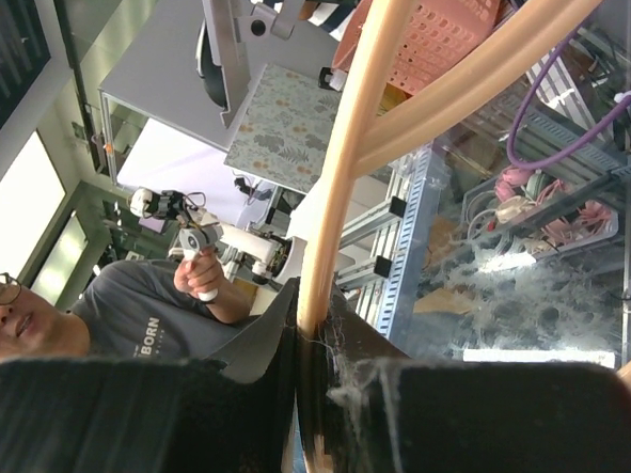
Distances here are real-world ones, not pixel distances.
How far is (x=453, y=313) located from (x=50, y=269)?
5297mm

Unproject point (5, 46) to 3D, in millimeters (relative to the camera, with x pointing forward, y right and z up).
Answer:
(3072, -2317, 1422)

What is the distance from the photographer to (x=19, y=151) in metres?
3.460

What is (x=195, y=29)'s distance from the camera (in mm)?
2134

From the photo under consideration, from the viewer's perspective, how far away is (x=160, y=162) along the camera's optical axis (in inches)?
123.44

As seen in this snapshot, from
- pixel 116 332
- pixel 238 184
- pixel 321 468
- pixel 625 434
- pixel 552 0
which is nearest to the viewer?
pixel 625 434

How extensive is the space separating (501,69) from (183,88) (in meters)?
2.202

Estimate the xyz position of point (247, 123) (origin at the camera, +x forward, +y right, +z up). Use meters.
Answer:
(2.127, -0.349, 0.578)

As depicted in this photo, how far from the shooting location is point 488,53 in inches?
3.18

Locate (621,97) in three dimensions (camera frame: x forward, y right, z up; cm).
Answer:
(36.2, 26.8, 12.1)

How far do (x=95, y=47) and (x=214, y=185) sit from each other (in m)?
1.757

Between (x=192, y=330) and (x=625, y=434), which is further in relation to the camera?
(x=192, y=330)

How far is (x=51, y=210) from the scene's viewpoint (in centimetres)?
475.7

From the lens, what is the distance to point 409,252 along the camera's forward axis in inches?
24.13

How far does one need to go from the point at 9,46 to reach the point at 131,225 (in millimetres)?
2377

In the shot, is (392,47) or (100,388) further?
(392,47)

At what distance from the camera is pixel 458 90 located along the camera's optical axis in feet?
0.273

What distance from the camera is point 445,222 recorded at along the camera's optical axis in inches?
22.50

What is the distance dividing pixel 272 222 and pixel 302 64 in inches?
38.29

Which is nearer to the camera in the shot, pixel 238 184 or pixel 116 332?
pixel 116 332

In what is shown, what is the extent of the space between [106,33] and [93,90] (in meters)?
0.883

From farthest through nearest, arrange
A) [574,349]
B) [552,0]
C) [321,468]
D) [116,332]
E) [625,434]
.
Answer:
1. [116,332]
2. [574,349]
3. [321,468]
4. [552,0]
5. [625,434]

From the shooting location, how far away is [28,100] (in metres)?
3.559
